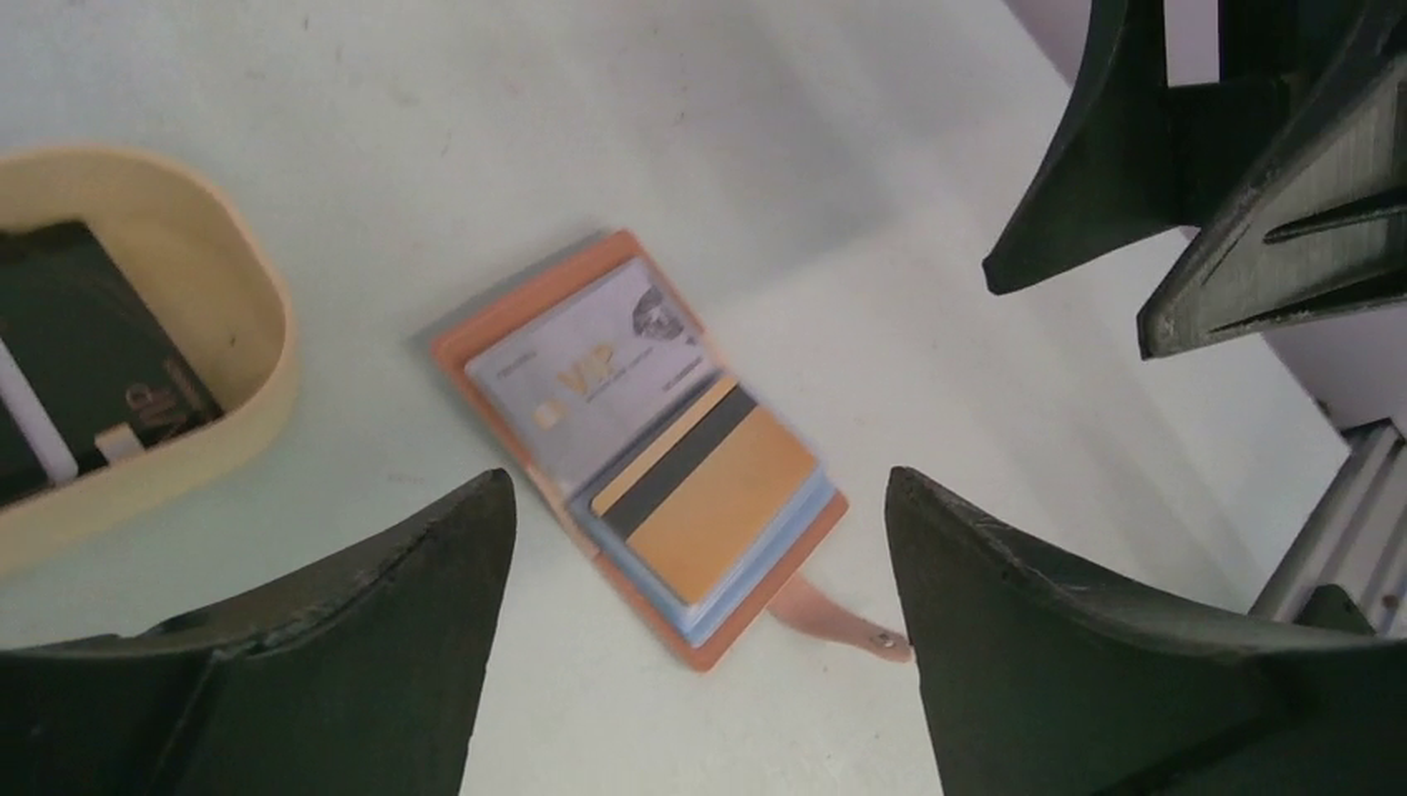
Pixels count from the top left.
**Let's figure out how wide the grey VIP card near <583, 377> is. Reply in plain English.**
About 2.3 in.

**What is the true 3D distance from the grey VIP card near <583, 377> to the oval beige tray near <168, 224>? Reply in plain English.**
Best guess: 5.7 in.

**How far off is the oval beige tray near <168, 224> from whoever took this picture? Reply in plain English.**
The depth is 9.2 in.

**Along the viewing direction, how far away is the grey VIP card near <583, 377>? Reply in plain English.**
Looks like 10.9 in.

